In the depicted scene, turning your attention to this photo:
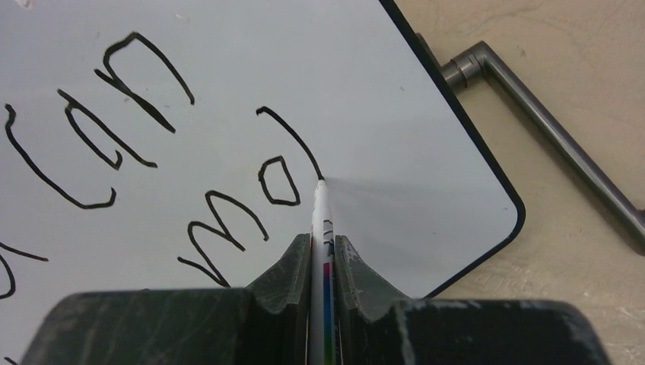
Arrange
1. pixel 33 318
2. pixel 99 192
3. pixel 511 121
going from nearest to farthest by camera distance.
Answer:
pixel 99 192
pixel 33 318
pixel 511 121

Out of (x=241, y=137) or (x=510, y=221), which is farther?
(x=510, y=221)

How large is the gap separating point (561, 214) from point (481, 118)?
97 mm

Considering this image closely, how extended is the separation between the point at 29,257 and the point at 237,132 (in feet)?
0.460

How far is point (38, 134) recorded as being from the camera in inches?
6.28

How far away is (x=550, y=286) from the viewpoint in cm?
23.4

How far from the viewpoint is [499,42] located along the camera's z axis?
0.287 metres

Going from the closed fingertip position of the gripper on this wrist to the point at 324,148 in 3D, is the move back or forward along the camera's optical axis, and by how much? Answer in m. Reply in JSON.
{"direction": "forward", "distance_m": 0.032}

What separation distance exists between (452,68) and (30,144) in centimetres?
28.7

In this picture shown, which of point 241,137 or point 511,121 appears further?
point 511,121

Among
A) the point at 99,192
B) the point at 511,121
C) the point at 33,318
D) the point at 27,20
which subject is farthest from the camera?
the point at 511,121

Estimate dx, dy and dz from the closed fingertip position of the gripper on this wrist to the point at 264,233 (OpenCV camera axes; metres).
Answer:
(-0.037, 0.002, 0.052)

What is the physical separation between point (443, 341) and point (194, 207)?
0.179 m

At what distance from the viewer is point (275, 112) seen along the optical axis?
0.552 ft

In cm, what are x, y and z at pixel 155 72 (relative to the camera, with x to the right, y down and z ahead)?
(-8.1, -5.4, 15.3)

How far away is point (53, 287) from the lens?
200 millimetres

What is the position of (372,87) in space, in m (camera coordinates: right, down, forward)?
(0.022, -0.051, 0.168)

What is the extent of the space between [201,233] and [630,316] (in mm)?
279

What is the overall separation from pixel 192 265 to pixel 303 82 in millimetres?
130

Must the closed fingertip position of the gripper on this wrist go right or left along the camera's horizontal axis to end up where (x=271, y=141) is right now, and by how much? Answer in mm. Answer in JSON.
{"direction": "left", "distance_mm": 28}

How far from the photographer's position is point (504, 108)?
0.895 ft

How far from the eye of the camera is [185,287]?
8.31 inches

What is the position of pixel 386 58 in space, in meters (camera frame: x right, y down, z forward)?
(0.028, -0.063, 0.162)

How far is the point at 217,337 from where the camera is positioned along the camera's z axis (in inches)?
1.23

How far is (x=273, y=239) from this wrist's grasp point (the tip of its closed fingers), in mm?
63

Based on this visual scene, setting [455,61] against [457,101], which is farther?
[455,61]

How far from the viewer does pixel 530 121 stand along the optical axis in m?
0.247
